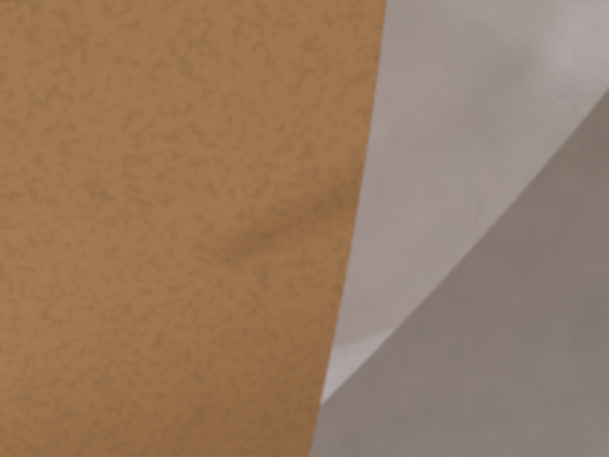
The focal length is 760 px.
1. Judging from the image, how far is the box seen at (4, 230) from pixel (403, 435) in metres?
Approx. 0.621 m.
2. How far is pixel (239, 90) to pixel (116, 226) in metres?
Approx. 0.037 m.
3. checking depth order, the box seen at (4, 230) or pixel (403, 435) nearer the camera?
The box seen at (4, 230).
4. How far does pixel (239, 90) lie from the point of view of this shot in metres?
Approx. 0.143 m.
